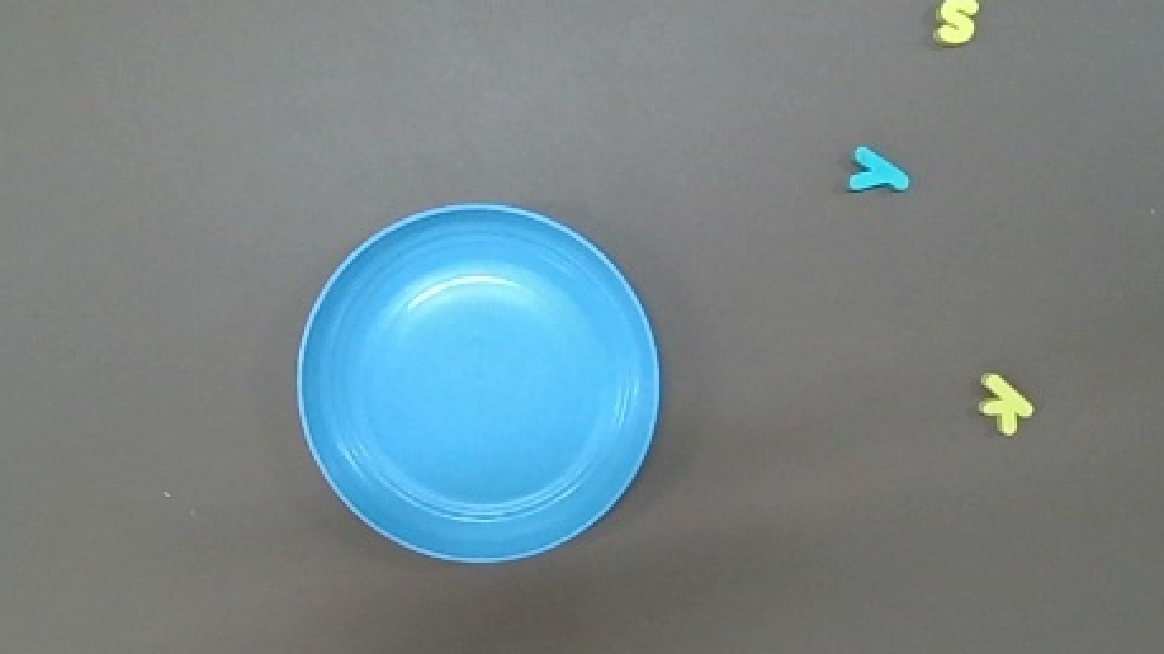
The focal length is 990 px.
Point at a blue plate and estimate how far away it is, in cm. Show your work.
Position in the image: (480, 353)
Opposite edges: (297, 384), (658, 384)
Span in the image = 658 - 297 = 361 px
True span ≈ 19.6 cm
Depth = focal length × true span / span in the image = 990 × 19.6 / 361 = 53.8 cm
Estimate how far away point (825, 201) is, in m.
0.544
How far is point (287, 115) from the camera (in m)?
0.540
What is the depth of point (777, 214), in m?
0.546
